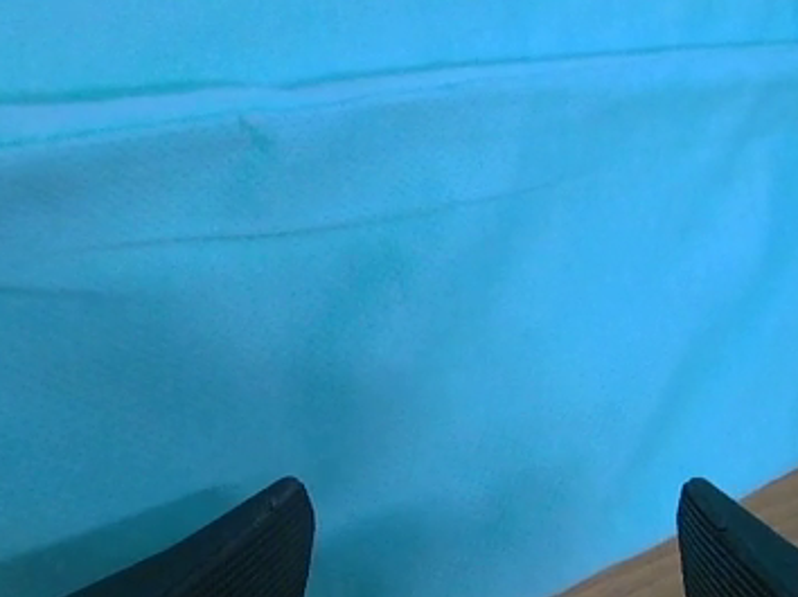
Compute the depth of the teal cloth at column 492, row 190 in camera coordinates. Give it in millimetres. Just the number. 186
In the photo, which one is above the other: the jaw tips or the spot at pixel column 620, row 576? the jaw tips
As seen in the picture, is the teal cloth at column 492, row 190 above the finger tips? yes
